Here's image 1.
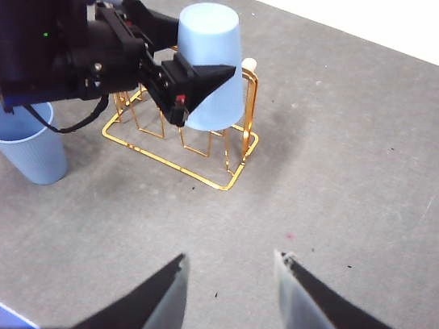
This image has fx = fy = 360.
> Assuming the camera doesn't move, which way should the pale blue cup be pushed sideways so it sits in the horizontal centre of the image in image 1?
right
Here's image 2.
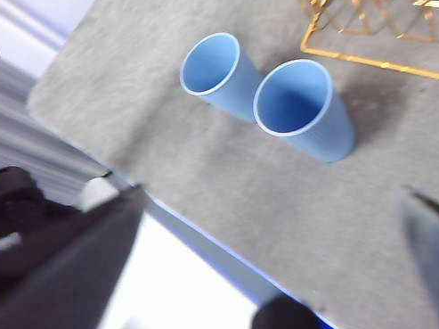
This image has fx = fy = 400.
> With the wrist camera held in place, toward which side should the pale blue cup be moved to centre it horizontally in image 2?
left
